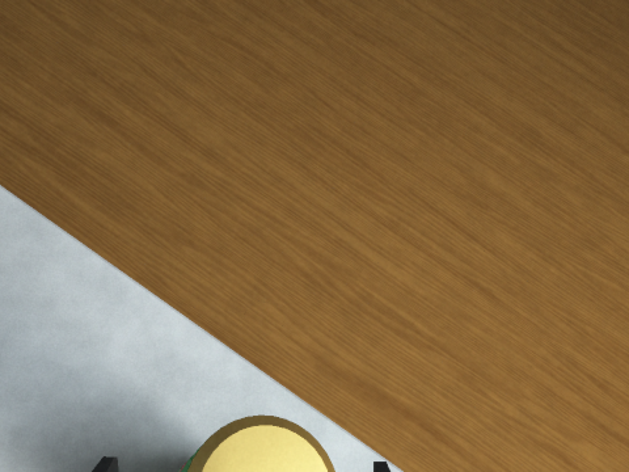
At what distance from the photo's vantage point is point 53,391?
0.291 metres

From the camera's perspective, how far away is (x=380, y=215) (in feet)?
4.612

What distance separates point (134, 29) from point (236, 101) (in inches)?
13.27

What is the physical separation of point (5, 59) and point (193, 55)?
1.483 ft

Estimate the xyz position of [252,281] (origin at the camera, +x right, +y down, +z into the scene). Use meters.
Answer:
(-0.138, 0.100, 1.216)

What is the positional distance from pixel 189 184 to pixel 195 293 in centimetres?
27.2

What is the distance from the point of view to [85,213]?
46.10 inches

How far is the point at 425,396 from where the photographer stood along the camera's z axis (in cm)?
121.4

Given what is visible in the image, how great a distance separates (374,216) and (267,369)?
0.483m

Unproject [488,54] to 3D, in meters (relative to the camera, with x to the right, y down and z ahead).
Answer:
(0.572, -0.599, 1.847)

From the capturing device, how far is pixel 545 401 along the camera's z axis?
130.0 cm

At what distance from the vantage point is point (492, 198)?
1549 millimetres

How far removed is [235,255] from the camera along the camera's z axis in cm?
123.2

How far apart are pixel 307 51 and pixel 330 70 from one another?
8.8cm

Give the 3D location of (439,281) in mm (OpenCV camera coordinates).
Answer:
(306, 111, 1367)

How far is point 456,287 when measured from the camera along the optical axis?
54.06 inches

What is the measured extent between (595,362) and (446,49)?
1.033m

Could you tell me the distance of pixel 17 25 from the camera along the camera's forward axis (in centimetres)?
134.1
